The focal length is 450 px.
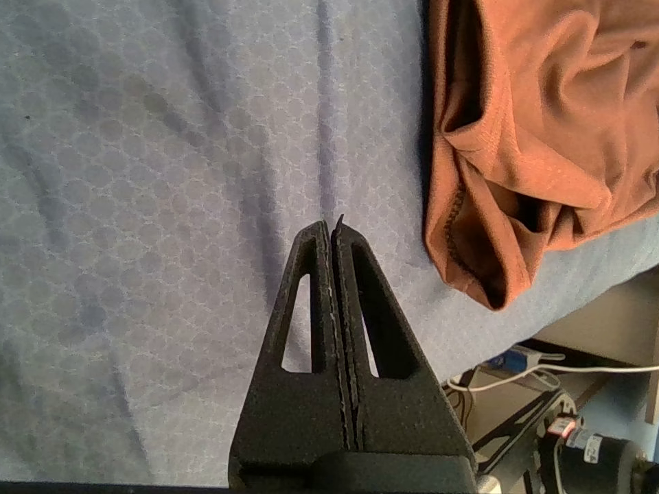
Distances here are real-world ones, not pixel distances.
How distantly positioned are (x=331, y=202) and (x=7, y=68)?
12.1cm

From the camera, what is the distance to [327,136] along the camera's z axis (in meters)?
0.181

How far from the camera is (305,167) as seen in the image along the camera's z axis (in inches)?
6.92

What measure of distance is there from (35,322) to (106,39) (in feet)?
0.253

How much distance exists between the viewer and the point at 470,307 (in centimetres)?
30.5

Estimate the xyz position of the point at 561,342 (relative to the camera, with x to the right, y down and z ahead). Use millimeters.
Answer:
(705, 292, 1431)

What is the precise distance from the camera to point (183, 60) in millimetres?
131

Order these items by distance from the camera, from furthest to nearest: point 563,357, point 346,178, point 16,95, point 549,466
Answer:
point 563,357 → point 549,466 → point 346,178 → point 16,95

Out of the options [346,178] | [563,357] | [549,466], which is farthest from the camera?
[563,357]

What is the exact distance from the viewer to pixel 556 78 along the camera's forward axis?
0.991 feet

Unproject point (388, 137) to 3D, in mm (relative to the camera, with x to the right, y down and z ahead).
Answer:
(26, -50, 210)

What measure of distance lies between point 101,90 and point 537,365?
159.1 centimetres

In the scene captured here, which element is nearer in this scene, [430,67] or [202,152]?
[202,152]

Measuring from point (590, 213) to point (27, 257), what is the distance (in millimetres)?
316

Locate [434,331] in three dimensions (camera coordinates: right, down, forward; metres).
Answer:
(0.063, 0.052, 0.279)

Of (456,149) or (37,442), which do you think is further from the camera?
(456,149)

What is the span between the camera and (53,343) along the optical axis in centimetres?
11.5

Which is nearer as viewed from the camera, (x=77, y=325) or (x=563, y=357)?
(x=77, y=325)

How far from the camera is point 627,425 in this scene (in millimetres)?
1291

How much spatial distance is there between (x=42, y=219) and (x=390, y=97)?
15.2 centimetres

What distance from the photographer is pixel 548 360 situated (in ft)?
4.845

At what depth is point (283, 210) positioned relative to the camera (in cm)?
17.0

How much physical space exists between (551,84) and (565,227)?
0.095 meters
